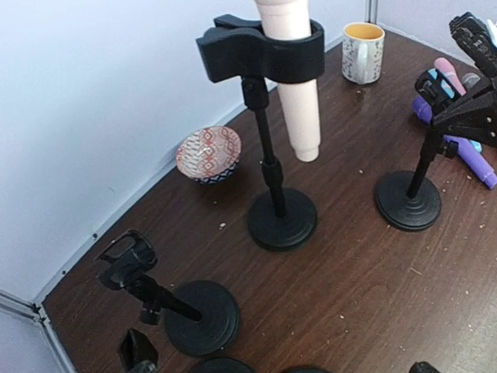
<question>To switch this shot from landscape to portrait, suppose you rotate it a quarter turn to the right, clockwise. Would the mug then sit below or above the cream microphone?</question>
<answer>Below.</answer>
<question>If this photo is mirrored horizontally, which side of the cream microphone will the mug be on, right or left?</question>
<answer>Left.</answer>
